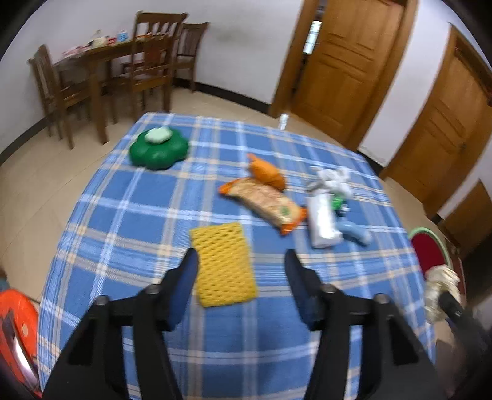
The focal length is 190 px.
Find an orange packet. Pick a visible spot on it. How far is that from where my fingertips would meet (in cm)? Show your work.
Where the fingertips would meet: pixel (243, 252), depth ~ 13.1 cm
Orange packet: pixel (267, 171), depth ~ 23.2 cm
Ahead = object depth - fingertip depth = 23.2 - 13.1 = 10.1 cm
Right of the fingertips ~ 3.0 cm
Down from the fingertips ~ -7.5 cm
Distance = sqrt(ahead**2 + right**2 + down**2) = sqrt(10.1**2 + 3.0**2 + (-7.5)**2) = 12.9 cm
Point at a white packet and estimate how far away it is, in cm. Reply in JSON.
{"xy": [321, 222], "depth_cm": 21.2}
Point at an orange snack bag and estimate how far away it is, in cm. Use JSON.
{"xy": [264, 203], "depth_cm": 21.8}
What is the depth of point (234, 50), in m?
1.480
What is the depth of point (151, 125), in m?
0.324
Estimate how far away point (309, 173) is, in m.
0.314
